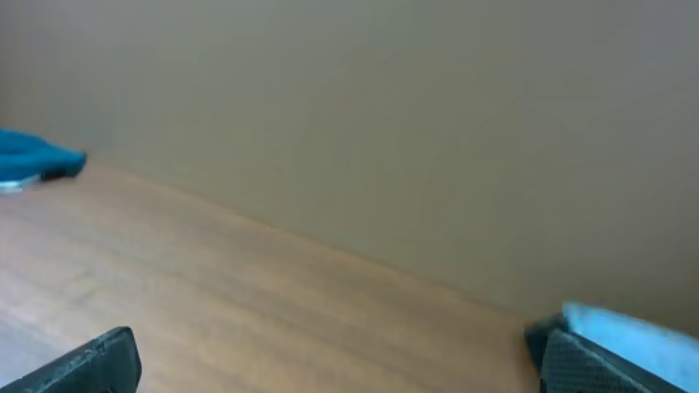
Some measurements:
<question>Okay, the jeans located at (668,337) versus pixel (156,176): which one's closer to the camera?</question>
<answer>The jeans located at (668,337).</answer>
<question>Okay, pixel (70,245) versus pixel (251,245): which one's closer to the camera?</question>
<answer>Pixel (70,245).</answer>
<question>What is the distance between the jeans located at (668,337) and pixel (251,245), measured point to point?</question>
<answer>53.7 cm.</answer>
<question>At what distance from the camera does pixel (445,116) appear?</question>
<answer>57.4 cm.</answer>
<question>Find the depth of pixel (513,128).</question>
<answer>54.9 cm.</answer>
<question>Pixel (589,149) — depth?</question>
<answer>52.6 cm.</answer>
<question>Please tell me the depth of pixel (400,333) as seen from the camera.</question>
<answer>50.2 cm.</answer>
